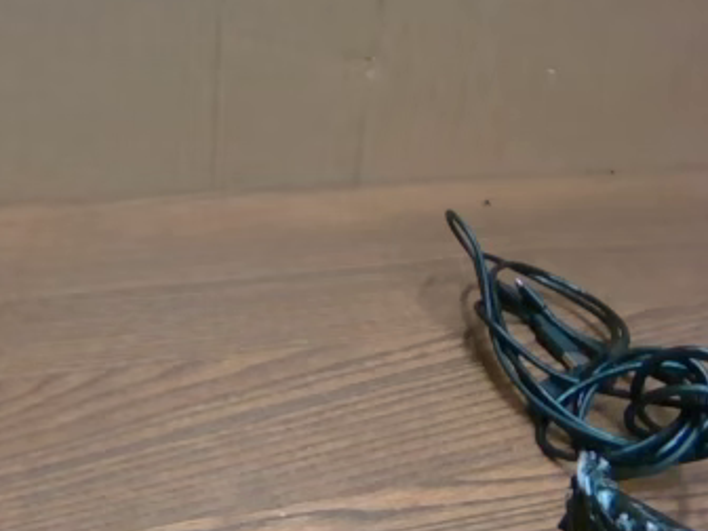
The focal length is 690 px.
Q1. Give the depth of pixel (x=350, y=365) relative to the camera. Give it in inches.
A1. Estimated at 16.5 in.

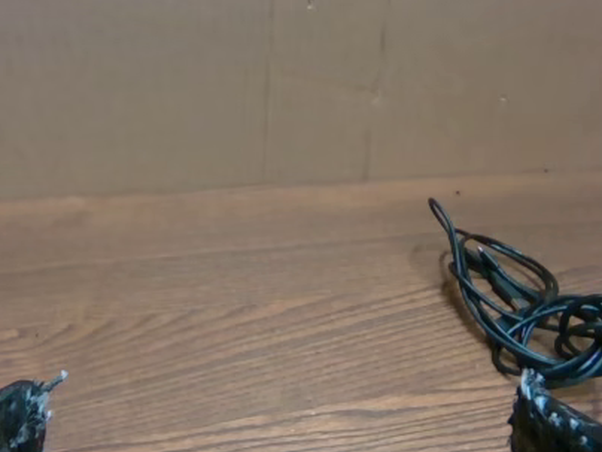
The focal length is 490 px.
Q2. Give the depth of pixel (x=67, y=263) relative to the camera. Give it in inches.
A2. Estimated at 17.6 in.

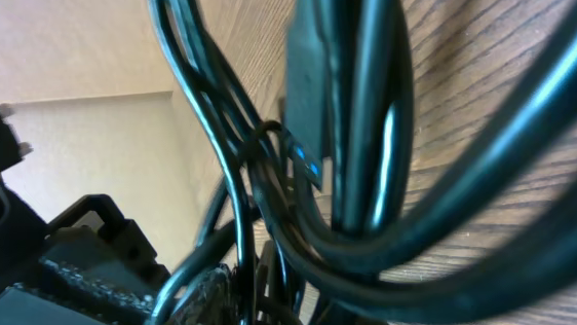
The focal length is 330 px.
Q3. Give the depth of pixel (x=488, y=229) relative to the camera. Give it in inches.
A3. Estimated at 5.9 in.

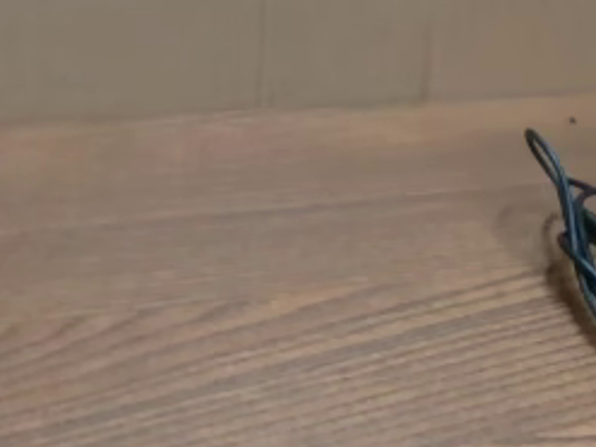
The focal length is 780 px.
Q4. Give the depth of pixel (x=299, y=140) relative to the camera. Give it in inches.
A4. Estimated at 23.3 in.

